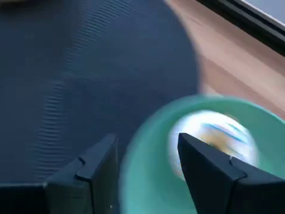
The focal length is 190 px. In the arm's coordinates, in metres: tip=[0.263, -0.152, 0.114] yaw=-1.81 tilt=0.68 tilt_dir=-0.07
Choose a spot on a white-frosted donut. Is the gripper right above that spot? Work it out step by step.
White-frosted donut: pixel (214, 138)
Going straight down, the gripper lands at: (156, 155)
Offset right in the picture ~ 0.060 m
Offset up in the picture ~ 0.015 m
Picture right, in the arm's axes = (cos(yaw), sin(yaw)) = (cos(-1.81), sin(-1.81)) = (-0.237, -0.972)
Picture up, in the arm's axes = (-sin(yaw), cos(yaw)) = (0.972, -0.237)
Move = offset right * picture right + offset up * picture up = 0.060 * (-0.237, -0.972) + 0.015 * (0.972, -0.237) = (0.000, -0.062) m
New position = tip + move = (0.263, -0.152) + (0.000, -0.062) = (0.263, -0.214) m
Distance to move = sqrt(0.000**2 + (-0.062)**2) = 0.062 m
Lined up (within 0.02 m)? 0.062 >= 0.02, so no
